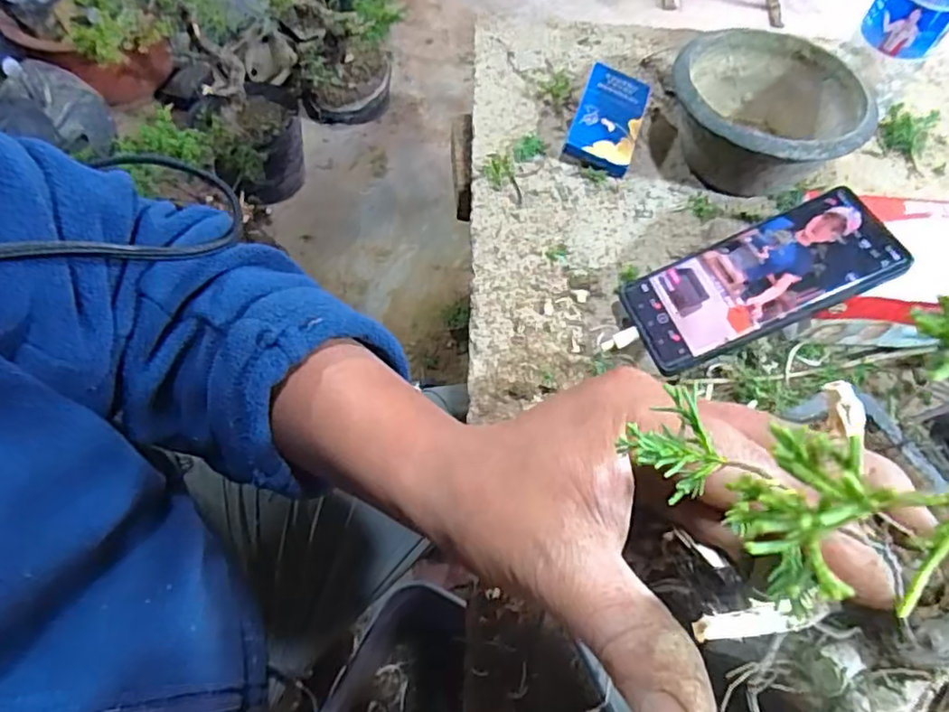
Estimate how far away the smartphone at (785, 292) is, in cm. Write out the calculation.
Edge pixels: (638, 337), (884, 223)
Actual span parallel to the image plane ≈ 18.0 cm
Apparent span = √((884 − 638)² + (337 − 223)²) = 271 px
Focal length ≈ 630 px
Depth = focal length × actual span / apparent span = 630 × 18.0 / 271 = 41.8 cm
